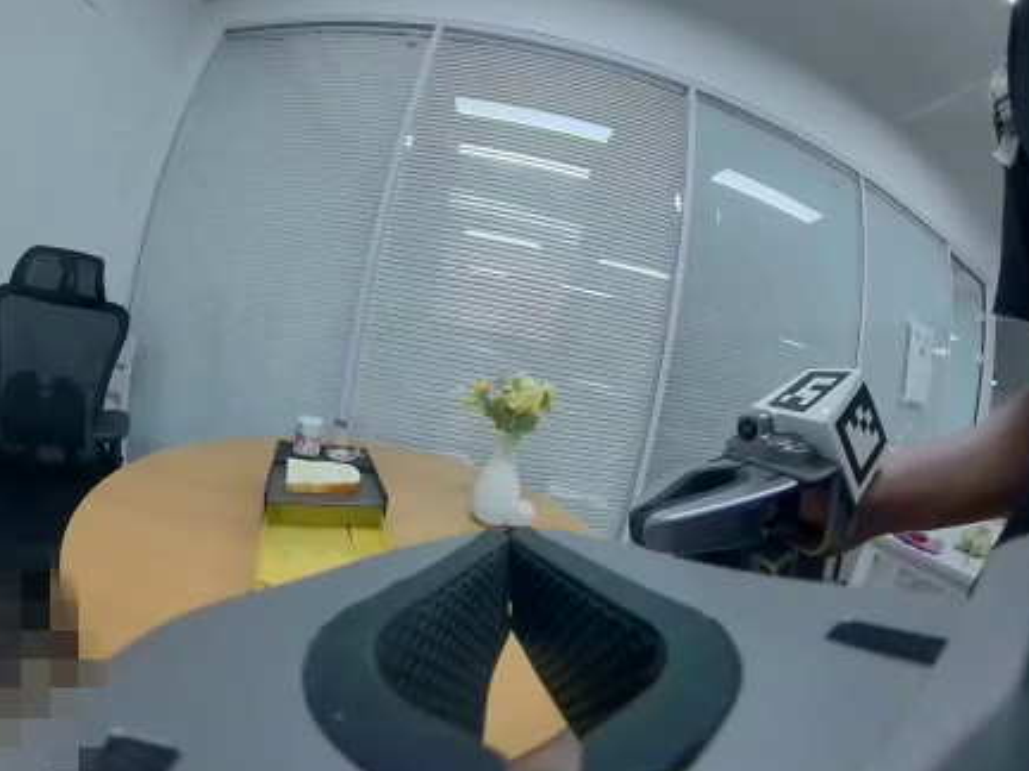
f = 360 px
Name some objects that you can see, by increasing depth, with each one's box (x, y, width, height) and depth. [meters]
yellow box: [252, 504, 139, 86]; 0.458 m
bread slice: [286, 457, 74, 38]; 0.575 m
black tray: [264, 440, 124, 76]; 0.612 m
small white jar: [293, 414, 31, 43]; 0.679 m
white vase: [472, 433, 62, 93]; 0.714 m
yellow flower bouquet: [467, 374, 88, 61]; 0.753 m

